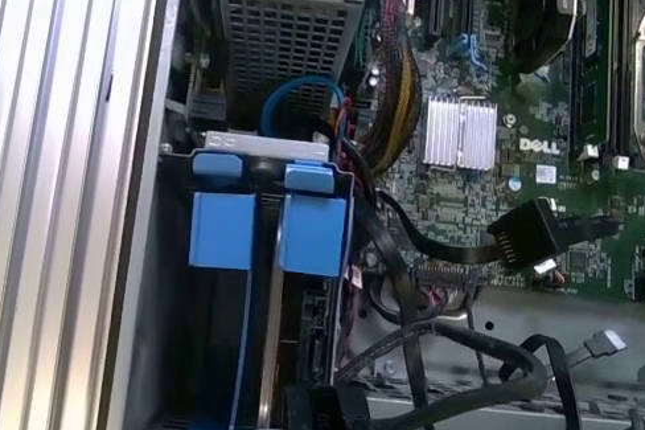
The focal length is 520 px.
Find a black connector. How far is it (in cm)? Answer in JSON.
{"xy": [528, 233], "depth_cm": 12.3}
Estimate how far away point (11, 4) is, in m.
0.36
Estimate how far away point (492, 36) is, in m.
0.34
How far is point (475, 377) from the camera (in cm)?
32.3
